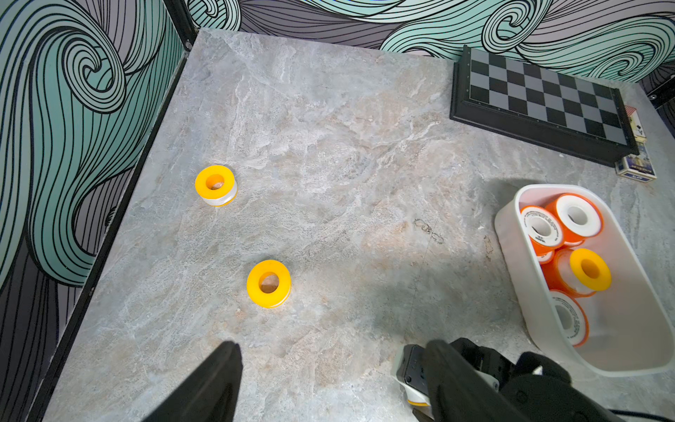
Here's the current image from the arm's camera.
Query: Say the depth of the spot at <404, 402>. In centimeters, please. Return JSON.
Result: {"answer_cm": 30.2}
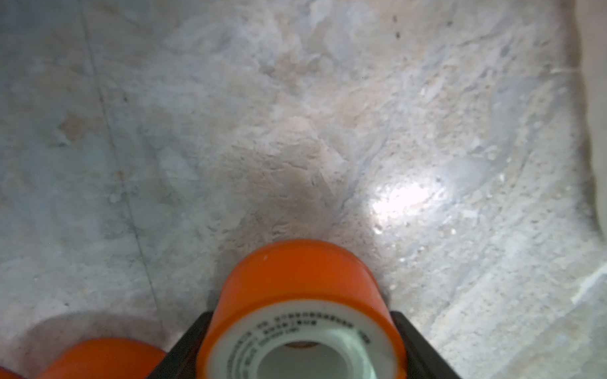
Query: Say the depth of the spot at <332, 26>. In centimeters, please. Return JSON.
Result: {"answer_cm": 7.1}
